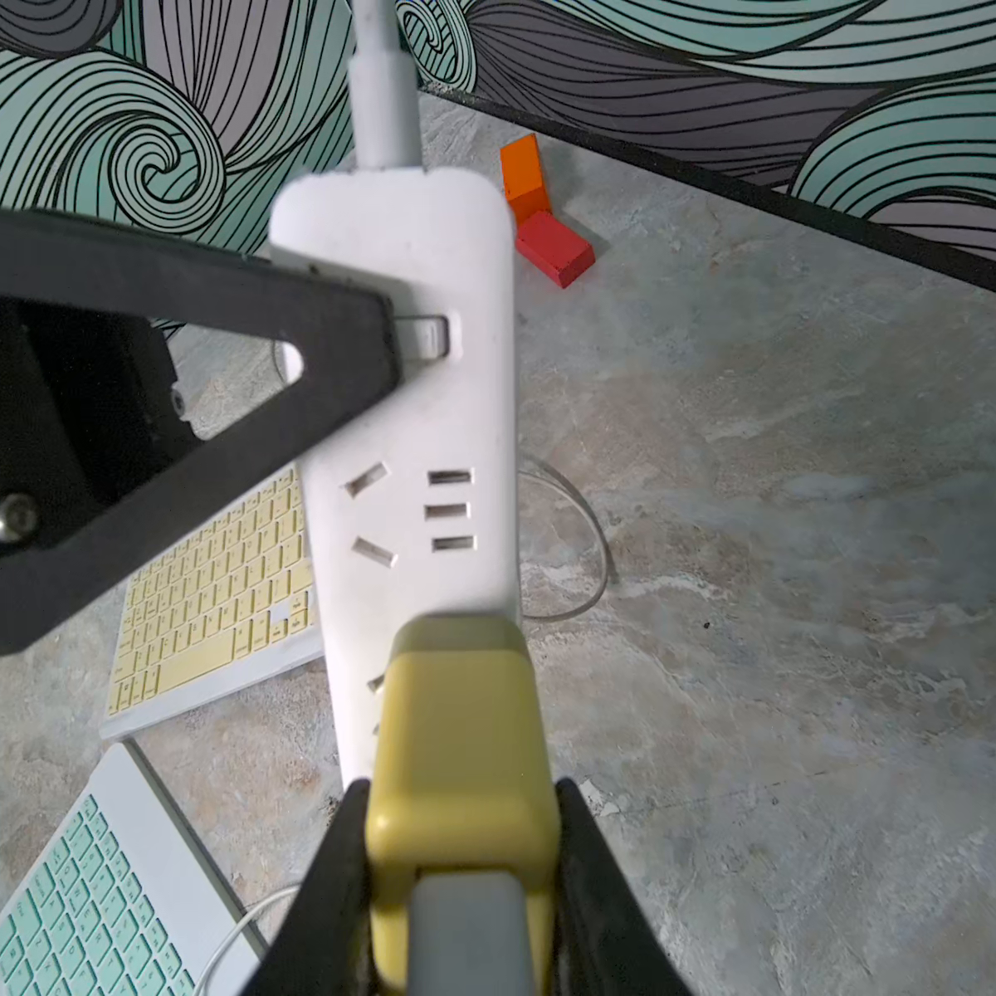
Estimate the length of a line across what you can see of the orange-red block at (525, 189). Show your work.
Actual span: about 5.9 cm
Edge pixels: (515, 142), (531, 216)
Apparent span = sqrt((531 - 515)^2 + (216 - 142)^2) = 76 px
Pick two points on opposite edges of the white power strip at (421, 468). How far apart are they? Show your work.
Actual span: about 4.0 cm
Edge pixels: (303, 483), (515, 457)
Apparent span = sqrt((515 - 303)^2 + (483 - 457)^2) = 214 px
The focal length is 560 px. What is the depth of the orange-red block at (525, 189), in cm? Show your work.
Depth = focal length * actual span / apparent span = 560 * 5.9 / 76 = 43.5 cm
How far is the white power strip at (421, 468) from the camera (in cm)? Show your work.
Depth = focal length * actual span / apparent span = 560 * 4.0 / 214 = 10.5 cm
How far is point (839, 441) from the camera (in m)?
0.274
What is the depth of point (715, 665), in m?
0.259
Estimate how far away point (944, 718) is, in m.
0.221
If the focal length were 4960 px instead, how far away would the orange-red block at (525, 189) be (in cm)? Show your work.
Depth = focal length * actual span / apparent span = 4960 * 5.9 / 76 = 385.1 cm
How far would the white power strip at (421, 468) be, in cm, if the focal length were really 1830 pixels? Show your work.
Depth = focal length * actual span / apparent span = 1830 * 4.0 / 214 = 34.2 cm
